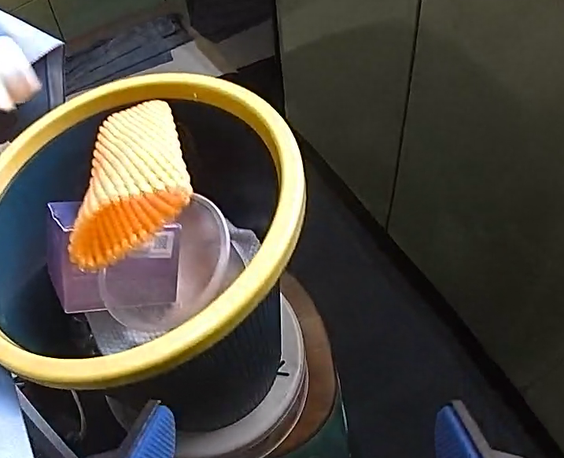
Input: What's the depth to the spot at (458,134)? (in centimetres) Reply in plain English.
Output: In camera coordinates, the spot at (458,134) has a depth of 60.4 cm.
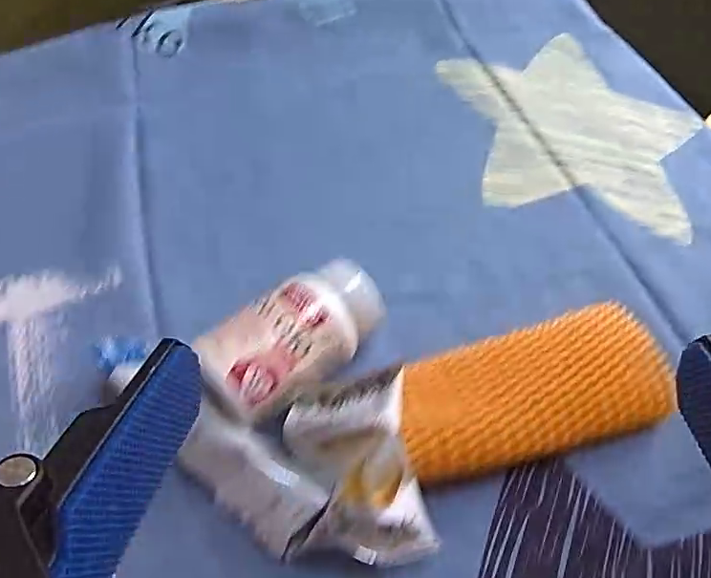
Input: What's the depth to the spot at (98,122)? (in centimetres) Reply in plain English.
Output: In camera coordinates, the spot at (98,122) has a depth of 37.6 cm.
